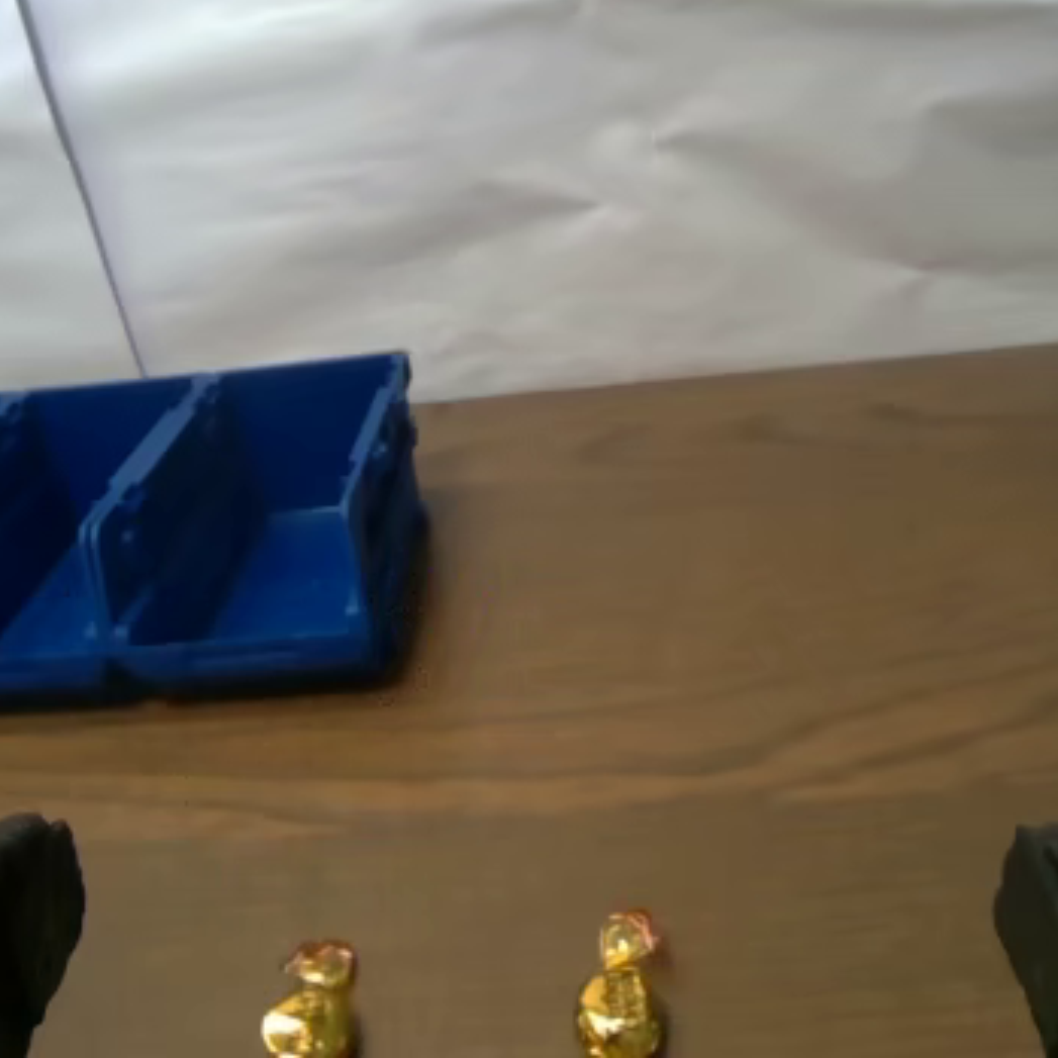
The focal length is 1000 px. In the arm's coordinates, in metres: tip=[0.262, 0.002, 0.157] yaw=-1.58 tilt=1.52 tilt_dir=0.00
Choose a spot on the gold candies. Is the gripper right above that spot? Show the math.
Gold candies: at (313, 1007)
Going straight down, the gripper lands: below the image
Offset right in the image ≈ -0.084 m
Offset up in the image ≈ 0.086 m
Image right, in the arm's axes = (cos(yaw), sin(yaw)) = (cos(-1.58), sin(-1.58)) = (-0.009, -1.000)
Image up, in the arm's axes = (-sin(yaw), cos(yaw)) = (1.000, -0.009)
Move = offset right × image right + offset up × image up = -0.084 × (-0.009, -1.000) + 0.086 × (1.000, -0.009) = (0.087, 0.083) m
Target = tip + move = (0.262, 0.002) + (0.087, 0.083) = (0.349, 0.085) m
Distance to move = √(0.087² + 0.083²) = 0.120 m
Lined up (within 0.02 m)? 0.120 ≥ 0.02, so no
